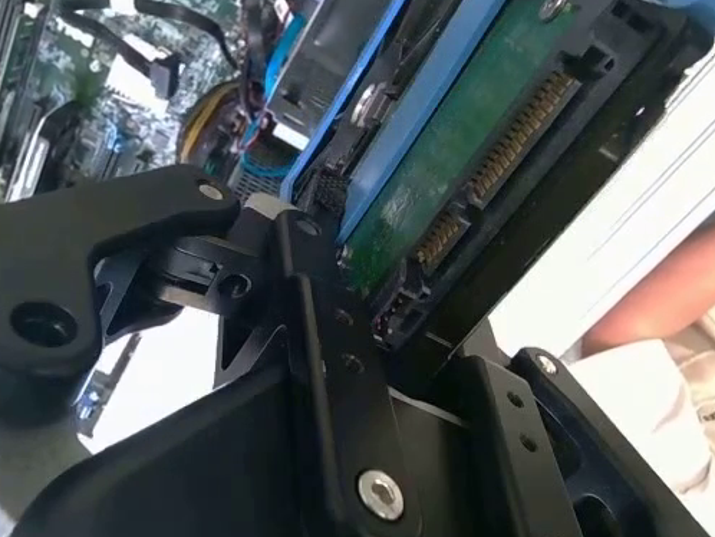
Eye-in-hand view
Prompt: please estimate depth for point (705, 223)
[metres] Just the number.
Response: 0.602

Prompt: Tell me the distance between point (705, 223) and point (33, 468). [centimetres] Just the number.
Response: 67.8

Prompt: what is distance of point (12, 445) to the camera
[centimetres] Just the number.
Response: 6.3

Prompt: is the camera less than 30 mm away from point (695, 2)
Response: No.

